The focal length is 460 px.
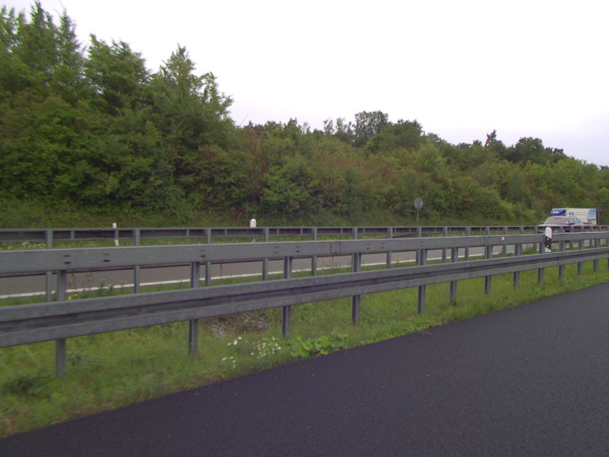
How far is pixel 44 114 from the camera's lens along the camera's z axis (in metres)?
18.8

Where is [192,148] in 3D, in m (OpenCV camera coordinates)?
(-6.35, -4.37, 25.93)

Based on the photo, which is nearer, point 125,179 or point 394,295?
point 394,295

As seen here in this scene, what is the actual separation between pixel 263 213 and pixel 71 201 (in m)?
10.1

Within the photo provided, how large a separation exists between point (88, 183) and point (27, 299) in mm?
15184

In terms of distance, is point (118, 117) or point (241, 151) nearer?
point (118, 117)

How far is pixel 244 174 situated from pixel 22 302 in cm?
1876

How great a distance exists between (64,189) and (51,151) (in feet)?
5.45

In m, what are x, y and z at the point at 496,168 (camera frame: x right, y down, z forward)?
(31.18, -9.48, 74.76)

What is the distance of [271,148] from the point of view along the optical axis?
92.0 feet

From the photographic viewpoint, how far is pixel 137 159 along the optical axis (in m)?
21.2

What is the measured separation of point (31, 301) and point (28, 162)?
14.0 meters

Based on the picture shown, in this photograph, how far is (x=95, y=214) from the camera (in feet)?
67.0

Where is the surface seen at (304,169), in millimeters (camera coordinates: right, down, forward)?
(-19, -3542, 28680)

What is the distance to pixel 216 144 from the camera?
25388 mm

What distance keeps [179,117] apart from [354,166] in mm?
17010

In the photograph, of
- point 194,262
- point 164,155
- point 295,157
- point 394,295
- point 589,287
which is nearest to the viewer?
point 194,262

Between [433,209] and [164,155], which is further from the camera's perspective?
[433,209]

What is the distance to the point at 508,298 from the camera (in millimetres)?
8803

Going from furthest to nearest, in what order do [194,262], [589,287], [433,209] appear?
1. [433,209]
2. [589,287]
3. [194,262]

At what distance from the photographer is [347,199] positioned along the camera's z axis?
3081cm

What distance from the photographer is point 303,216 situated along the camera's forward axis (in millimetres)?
28529

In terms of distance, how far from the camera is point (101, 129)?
21.3m
